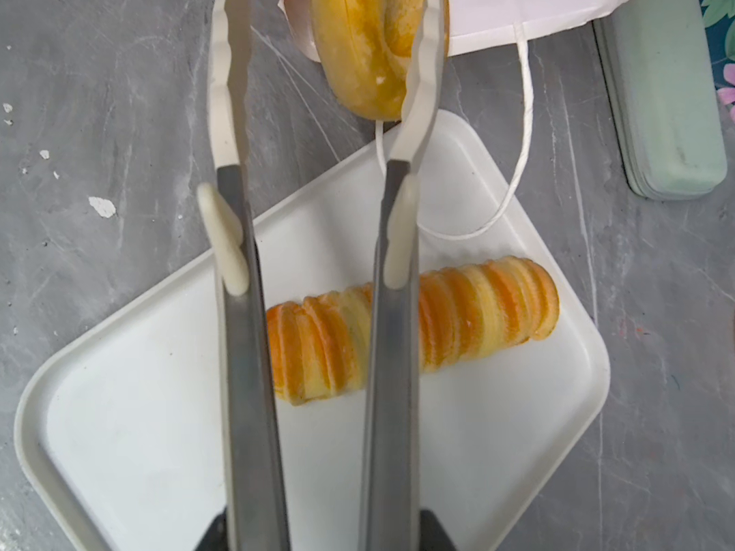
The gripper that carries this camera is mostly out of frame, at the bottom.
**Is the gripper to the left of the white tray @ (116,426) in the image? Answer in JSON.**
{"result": false}

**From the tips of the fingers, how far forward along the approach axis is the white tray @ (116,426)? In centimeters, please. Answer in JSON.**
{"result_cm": 10.4}

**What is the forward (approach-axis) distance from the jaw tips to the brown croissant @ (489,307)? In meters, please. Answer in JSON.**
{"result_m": 0.165}

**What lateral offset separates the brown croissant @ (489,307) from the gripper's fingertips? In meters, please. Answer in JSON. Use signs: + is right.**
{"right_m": 0.099}

